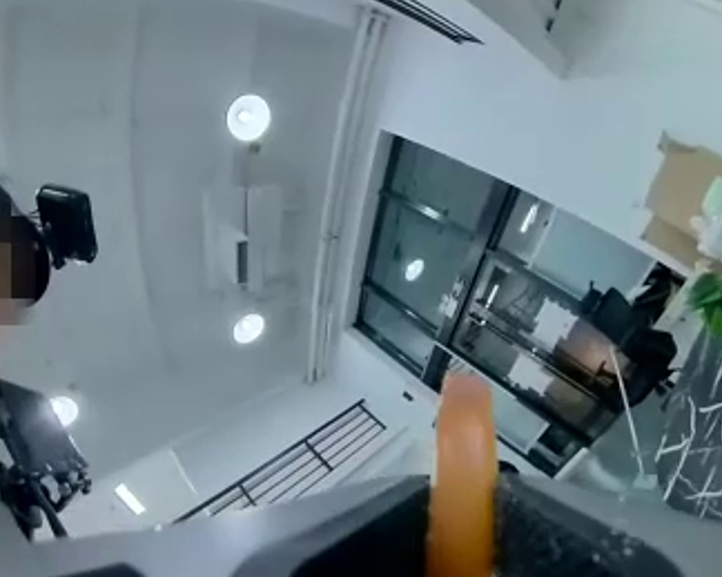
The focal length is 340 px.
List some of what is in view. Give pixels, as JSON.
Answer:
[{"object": "slice", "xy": [462, 480]}]

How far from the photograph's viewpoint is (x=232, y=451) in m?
5.494

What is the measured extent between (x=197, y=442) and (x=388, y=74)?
6.502 metres

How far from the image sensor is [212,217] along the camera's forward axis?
447.8cm

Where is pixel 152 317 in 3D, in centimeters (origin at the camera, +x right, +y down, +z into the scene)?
(-317.4, 39.4, 503.1)

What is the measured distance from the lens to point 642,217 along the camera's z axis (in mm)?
2359

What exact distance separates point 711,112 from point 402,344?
16.863ft

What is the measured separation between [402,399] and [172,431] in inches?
172.02

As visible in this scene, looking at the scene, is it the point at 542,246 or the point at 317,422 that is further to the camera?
the point at 317,422

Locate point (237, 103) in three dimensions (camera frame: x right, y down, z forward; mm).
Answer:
(-1453, -2041, 3652)

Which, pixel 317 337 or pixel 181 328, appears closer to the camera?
pixel 181 328

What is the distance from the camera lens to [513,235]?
12.352 ft

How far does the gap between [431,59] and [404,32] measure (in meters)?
0.602

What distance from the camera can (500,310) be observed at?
4.135 metres

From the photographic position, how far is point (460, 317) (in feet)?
14.867

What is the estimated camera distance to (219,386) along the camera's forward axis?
6327mm

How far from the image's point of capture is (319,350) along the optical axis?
625.1 centimetres

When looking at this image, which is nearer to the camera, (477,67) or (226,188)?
(477,67)
